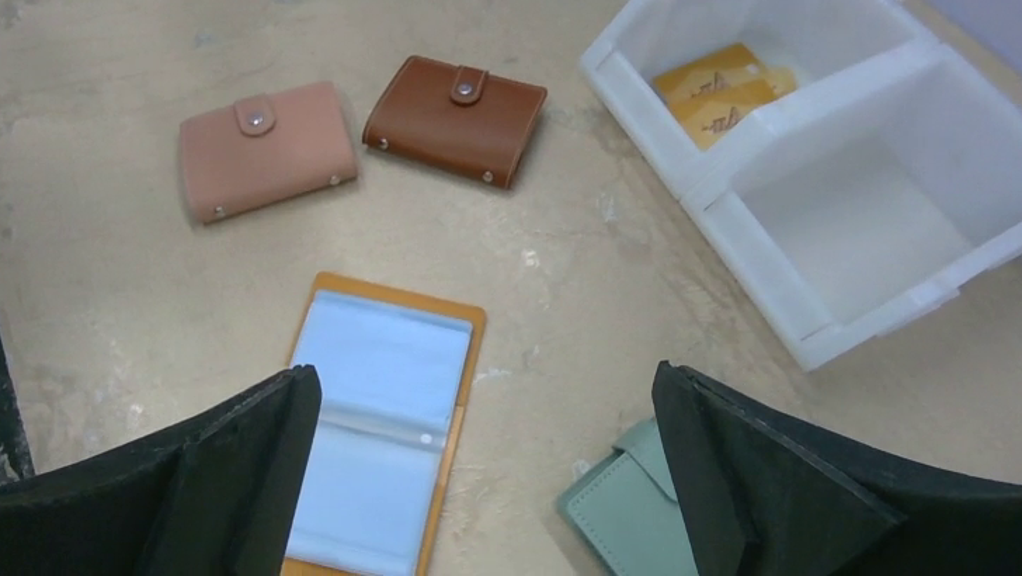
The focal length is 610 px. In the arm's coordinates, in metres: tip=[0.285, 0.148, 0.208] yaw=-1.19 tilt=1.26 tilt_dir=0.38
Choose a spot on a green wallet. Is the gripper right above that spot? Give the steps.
Green wallet: pixel (618, 505)
Where the gripper would land: (477, 506)
Error right in the picture ≈ 0.068 m
Error up in the picture ≈ -0.003 m
Picture right, in the arm's axes = (cos(yaw), sin(yaw)) = (cos(-1.19), sin(-1.19)) = (0.372, -0.928)
Picture up, in the arm's axes = (-sin(yaw), cos(yaw)) = (0.928, 0.372)
Move = error right · picture right + error up · picture up = 0.068 · (0.372, -0.928) + (-0.003) · (0.928, 0.372) = (0.023, -0.064) m
Goal = tip + move = (0.285, 0.148) + (0.023, -0.064) = (0.308, 0.084) m
Length of the move = √(0.023² + (-0.064)²) = 0.068 m
Lined up (within 0.02 m)? 0.068 ≥ 0.02, so no
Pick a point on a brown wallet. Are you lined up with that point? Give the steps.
Brown wallet: pixel (452, 118)
Where the gripper would land: (477, 506)
Error right in the picture ≈ -0.018 m
Error up in the picture ≈ 0.235 m
Picture right, in the arm's axes = (cos(yaw), sin(yaw)) = (cos(-1.19), sin(-1.19)) = (0.372, -0.928)
Picture up, in the arm's axes = (-sin(yaw), cos(yaw)) = (0.928, 0.372)
Move = error right · picture right + error up · picture up = -0.018 · (0.372, -0.928) + 0.235 · (0.928, 0.372) = (0.211, 0.104) m
Goal = tip + move = (0.285, 0.148) + (0.211, 0.104) = (0.496, 0.252) m
Length of the move = √(0.211² + 0.104²) = 0.235 m
Lined up (within 0.02 m)? 0.235 ≥ 0.02, so no
